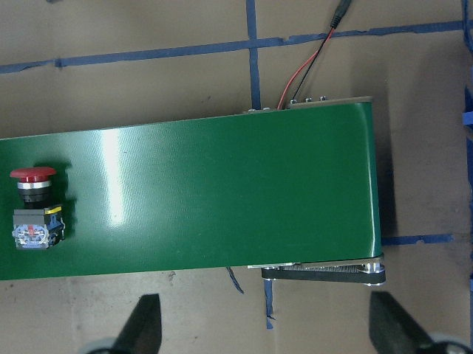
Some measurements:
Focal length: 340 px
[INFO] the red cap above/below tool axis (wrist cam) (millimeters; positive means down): -40
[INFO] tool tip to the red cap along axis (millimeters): 178
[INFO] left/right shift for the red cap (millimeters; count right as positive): -214
